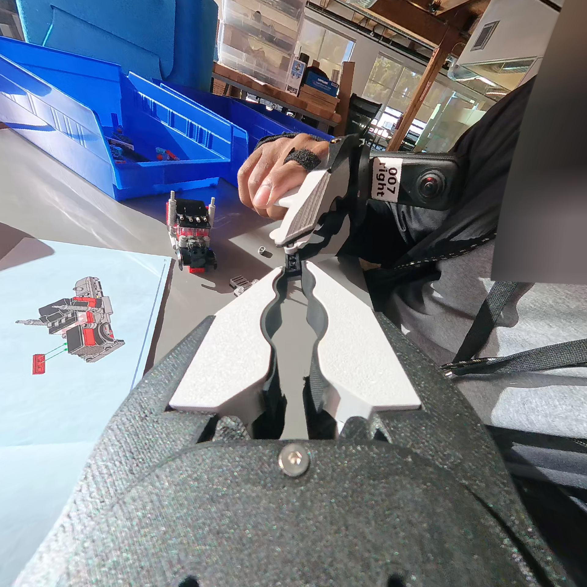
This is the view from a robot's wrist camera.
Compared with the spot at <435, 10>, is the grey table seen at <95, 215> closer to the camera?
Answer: Yes.
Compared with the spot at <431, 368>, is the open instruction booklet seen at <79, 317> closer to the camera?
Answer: No.
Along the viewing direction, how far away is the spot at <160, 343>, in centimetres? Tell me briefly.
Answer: The z-distance from the camera to the spot at <160, 343> is 20 cm.
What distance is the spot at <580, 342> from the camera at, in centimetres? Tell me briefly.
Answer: In camera coordinates, the spot at <580, 342> has a depth of 17 cm.
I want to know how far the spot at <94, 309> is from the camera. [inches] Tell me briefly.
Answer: The estimated depth of the spot at <94, 309> from the camera is 8 in.
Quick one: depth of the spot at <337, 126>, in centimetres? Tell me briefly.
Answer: The spot at <337, 126> is at a depth of 168 cm.
